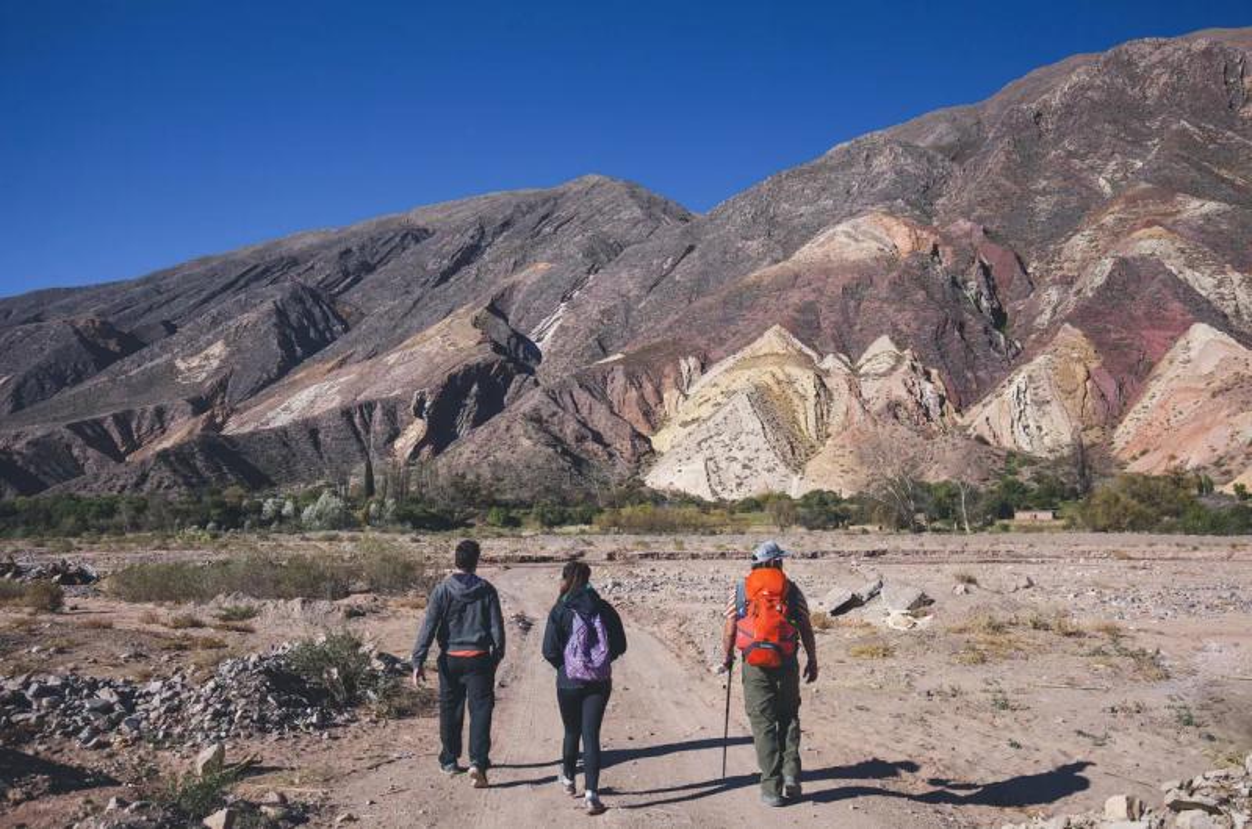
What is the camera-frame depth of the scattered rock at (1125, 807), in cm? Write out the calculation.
Edges: (1102, 807), (1142, 807)
Real span across the view ≈ 25.4 cm
Apparent span = 1142 − 1102 = 40 px
Focal length ≈ 890 px
Distance = focal length × real span / apparent span = 890 × 25.4 / 40 = 565.1 cm
